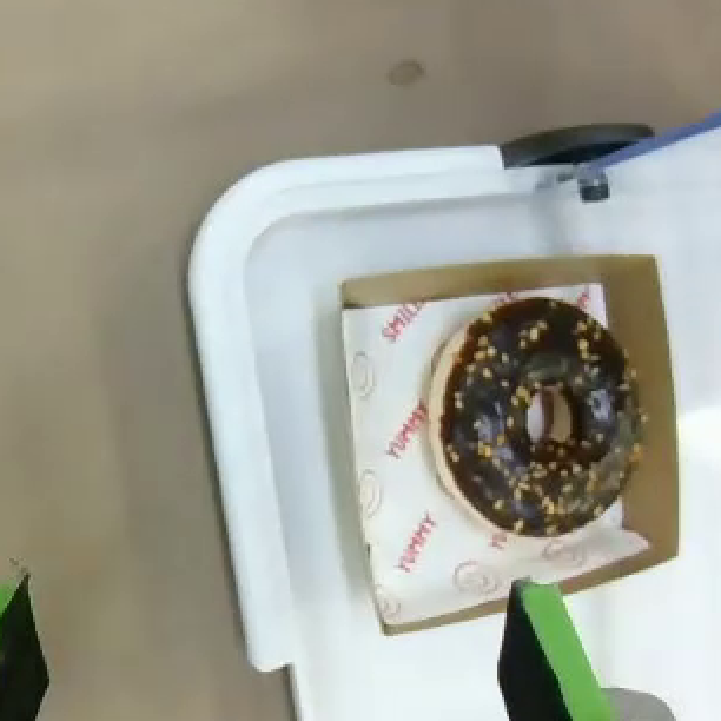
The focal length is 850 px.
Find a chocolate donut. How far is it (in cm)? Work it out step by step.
Pixel: (538, 488)
Opposite edges: (512, 302), (558, 533)
Size in the image = sqrt((558 - 512)^2 + (533 - 302)^2) = 236 px
Real size ≈ 9.1 cm
Distance from the camera = focal length * real size / size in the image = 850 * 9.1 / 236 = 32.8 cm
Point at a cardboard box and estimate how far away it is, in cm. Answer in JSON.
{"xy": [632, 279], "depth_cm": 32.7}
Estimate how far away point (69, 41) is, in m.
0.305
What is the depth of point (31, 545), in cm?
30.3
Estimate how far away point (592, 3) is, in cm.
36.1
